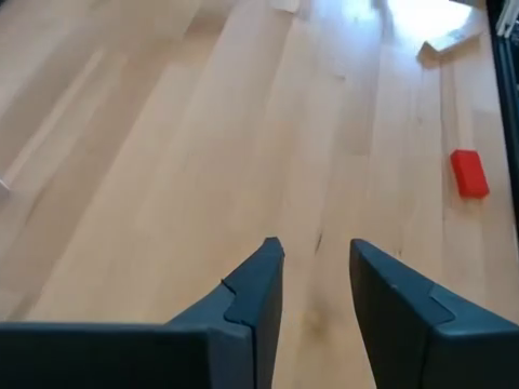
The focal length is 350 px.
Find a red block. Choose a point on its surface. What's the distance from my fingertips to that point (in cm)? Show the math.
Where the fingertips would meet: pixel (311, 259), depth ~ 11.0 cm
Red block: pixel (474, 189), depth ~ 42.4 cm
Forward = object depth - fingertip depth = 42.4 - 11.0 = 31.4 cm
Right of the fingertips ~ 22.8 cm
Down from the fingertips ~ -3.0 cm
Distance = sqrt(forward**2 + right**2 + down**2) = sqrt(31.4**2 + 22.8**2 + (-3.0)**2) = 38.9 cm
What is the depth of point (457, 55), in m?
0.567
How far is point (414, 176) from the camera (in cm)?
43.3
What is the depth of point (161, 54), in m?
0.469
